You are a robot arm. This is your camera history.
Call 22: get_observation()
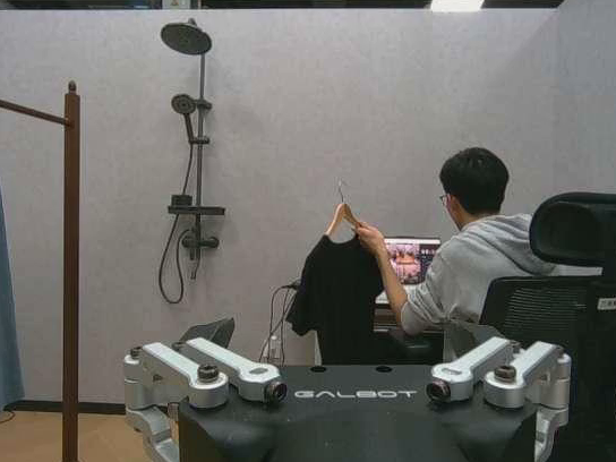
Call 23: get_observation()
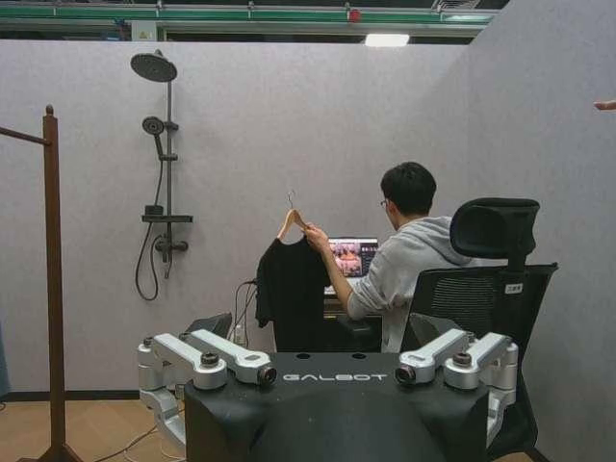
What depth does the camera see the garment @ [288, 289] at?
1.4 metres.
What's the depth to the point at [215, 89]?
2.3 metres.
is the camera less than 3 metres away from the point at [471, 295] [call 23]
Yes.
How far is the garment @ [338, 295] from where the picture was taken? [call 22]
1.3 metres.
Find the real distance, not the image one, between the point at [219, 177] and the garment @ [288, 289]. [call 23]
1.2 metres.
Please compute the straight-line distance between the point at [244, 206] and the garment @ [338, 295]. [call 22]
1.1 metres.
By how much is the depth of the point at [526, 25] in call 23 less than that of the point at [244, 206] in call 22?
0.6 metres.
